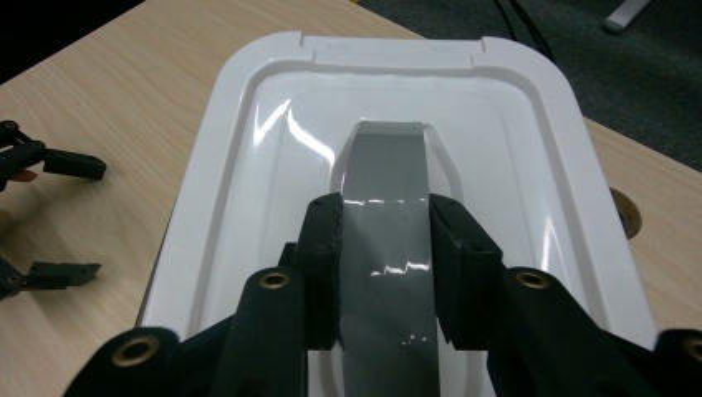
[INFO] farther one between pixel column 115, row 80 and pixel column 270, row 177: Pixel column 115, row 80.
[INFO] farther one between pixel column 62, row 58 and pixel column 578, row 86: Pixel column 578, row 86.
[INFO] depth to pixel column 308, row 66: 0.195 meters.
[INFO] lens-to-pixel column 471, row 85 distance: 0.188 meters.
